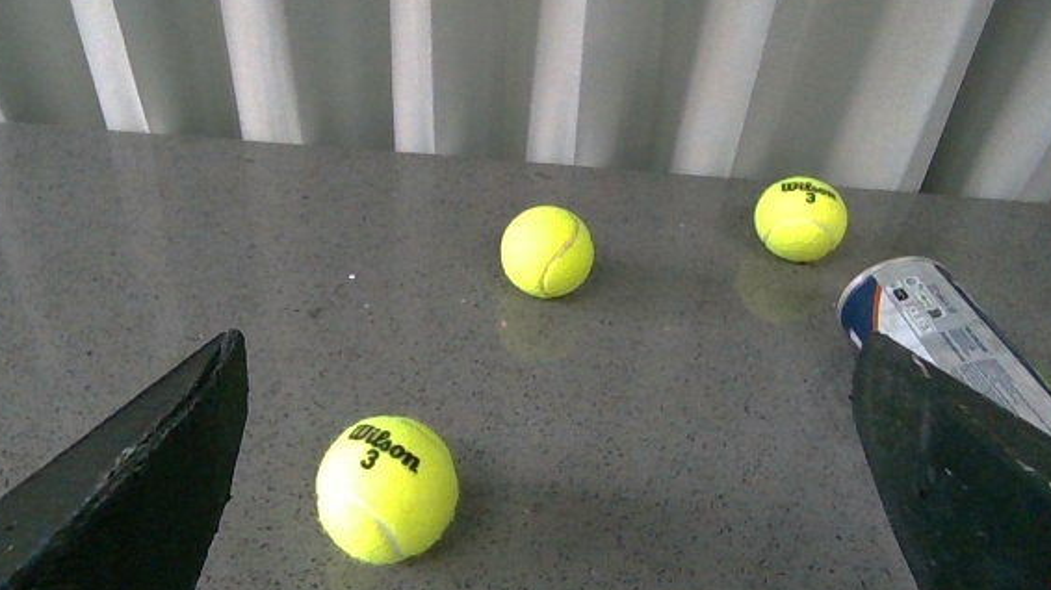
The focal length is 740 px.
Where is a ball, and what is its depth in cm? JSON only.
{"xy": [387, 488], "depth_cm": 33.0}
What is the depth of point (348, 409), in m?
0.44
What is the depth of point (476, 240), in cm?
60.7
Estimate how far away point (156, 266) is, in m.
0.55
